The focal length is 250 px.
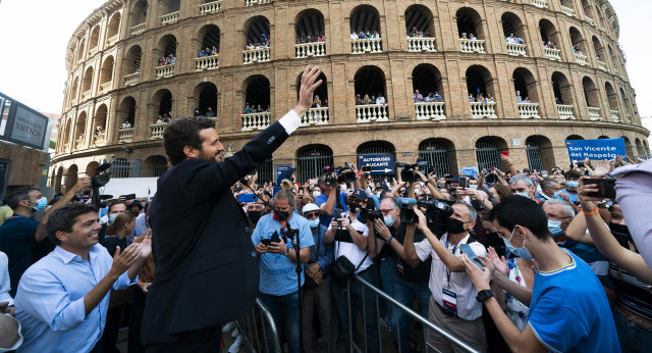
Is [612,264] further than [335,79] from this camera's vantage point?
No

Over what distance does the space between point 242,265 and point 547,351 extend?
199cm

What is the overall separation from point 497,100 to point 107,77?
2683 centimetres

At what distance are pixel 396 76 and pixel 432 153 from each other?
465 centimetres

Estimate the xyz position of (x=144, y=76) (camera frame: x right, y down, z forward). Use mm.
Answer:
(-11853, -6541, 16062)

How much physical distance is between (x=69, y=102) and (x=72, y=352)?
29015mm

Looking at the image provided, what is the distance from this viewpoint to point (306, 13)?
14.5 meters

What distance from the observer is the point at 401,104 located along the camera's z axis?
13.2 m

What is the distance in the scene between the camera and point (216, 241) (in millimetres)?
1561

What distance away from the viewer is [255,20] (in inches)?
586

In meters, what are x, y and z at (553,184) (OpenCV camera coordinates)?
(4.65, 0.16, 5.03)

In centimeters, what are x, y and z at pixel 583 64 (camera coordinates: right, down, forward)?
(1661, -720, 1591)

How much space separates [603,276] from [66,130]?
101ft

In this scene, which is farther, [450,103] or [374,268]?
[450,103]

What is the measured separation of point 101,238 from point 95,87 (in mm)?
20953

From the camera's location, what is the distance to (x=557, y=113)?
1430 centimetres

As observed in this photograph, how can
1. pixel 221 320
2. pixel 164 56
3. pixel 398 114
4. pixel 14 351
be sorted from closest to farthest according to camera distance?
pixel 221 320
pixel 14 351
pixel 398 114
pixel 164 56

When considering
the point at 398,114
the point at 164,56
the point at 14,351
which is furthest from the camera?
the point at 164,56

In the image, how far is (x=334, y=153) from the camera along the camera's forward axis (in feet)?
42.5

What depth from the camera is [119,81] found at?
17.0m

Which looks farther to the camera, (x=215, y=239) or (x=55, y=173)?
(x=55, y=173)

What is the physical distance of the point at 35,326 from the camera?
6.54ft

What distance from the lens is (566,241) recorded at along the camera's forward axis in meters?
2.73
